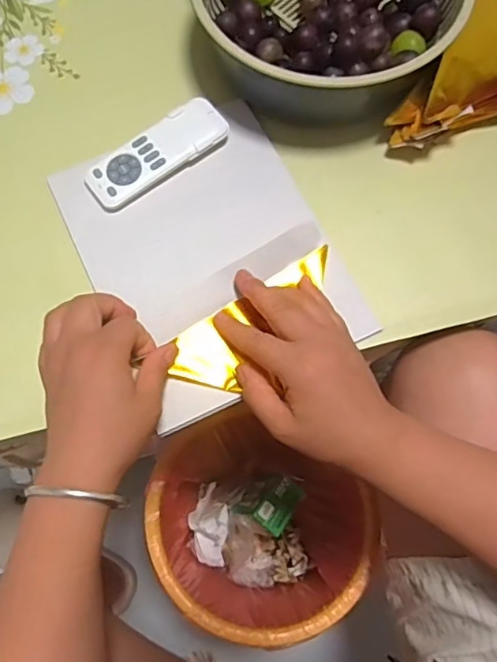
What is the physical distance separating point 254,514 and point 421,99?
0.462 m

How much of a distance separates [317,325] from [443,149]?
220mm

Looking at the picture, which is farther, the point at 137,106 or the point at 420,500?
the point at 137,106

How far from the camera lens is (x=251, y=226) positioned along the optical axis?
0.455m

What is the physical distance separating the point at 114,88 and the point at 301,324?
30.2cm

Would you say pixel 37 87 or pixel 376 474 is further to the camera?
pixel 37 87

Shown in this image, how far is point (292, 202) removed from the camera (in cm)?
45.7

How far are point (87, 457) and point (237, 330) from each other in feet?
0.456

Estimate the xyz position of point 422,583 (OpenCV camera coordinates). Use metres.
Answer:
(0.139, 0.204, 0.451)

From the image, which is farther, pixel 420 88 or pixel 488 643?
pixel 420 88

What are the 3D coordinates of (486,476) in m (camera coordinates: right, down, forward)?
(0.155, 0.096, 0.370)

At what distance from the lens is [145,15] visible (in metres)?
0.533

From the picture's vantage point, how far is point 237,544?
70.8 cm

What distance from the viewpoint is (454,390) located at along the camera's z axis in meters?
0.429

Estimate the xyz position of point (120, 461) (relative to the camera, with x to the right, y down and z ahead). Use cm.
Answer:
(-8.2, 8.3, 34.3)

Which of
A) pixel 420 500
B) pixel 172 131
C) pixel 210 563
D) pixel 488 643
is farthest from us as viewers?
pixel 210 563

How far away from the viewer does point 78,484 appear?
1.085 feet

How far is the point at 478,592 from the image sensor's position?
0.414m

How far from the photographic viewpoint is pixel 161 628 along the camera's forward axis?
0.823 meters

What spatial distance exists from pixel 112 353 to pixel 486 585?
0.318 m

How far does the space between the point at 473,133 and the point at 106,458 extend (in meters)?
0.411

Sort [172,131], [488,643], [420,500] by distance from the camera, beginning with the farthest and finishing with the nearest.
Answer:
[172,131] > [488,643] > [420,500]

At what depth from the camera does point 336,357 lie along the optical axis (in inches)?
14.68
